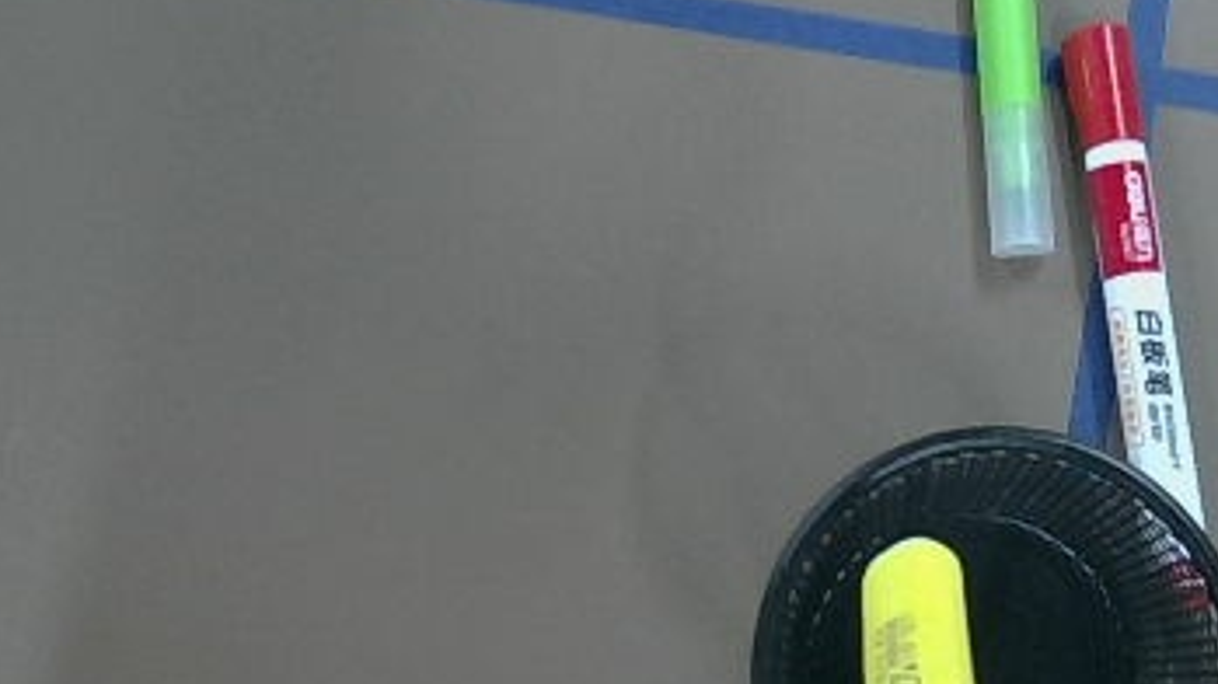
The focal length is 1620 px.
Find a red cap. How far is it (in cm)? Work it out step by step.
Location: (1097, 54)
Opposite edges: (1092, 26), (1110, 136)
Span in pixels = sqrt((1110 - 1092)**2 + (136 - 26)**2) = 111 px
True span ~ 2.8 cm
Depth = focal length * true span / span in pixels = 1620 * 2.8 / 111 = 40.9 cm
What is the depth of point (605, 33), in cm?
41.6
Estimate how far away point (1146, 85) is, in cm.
41.2
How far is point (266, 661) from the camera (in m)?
0.388
